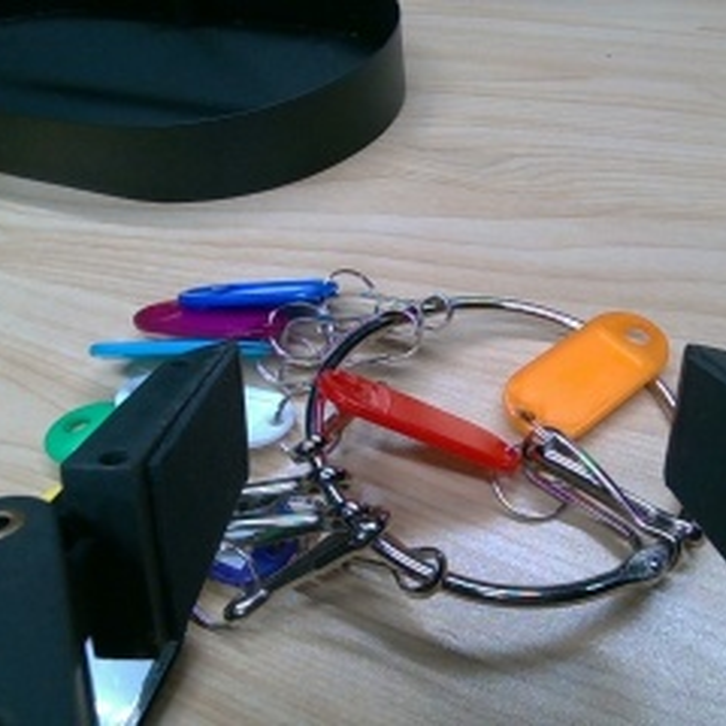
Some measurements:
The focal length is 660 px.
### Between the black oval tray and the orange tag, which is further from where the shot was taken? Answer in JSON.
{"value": "black oval tray"}

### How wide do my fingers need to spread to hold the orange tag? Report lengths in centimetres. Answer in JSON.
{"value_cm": 2.2}

